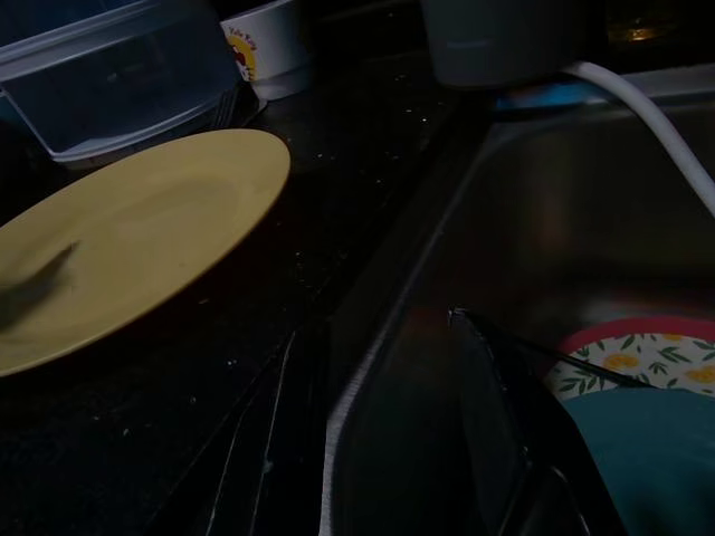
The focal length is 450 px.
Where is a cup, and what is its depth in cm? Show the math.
Pixel: (266, 34)
Edge pixels: (238, 63), (306, 39)
Size in pixels = √((306 - 238)² + (63 - 39)²) = 72 px
Actual size ≈ 7.0 cm
Depth = focal length × actual size / size in pixels = 450 × 7.0 / 72 = 43.8 cm
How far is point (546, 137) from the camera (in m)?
0.328
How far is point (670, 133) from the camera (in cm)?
28.4
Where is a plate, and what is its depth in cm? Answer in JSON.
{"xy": [110, 246], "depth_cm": 27.5}
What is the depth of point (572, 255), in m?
0.369
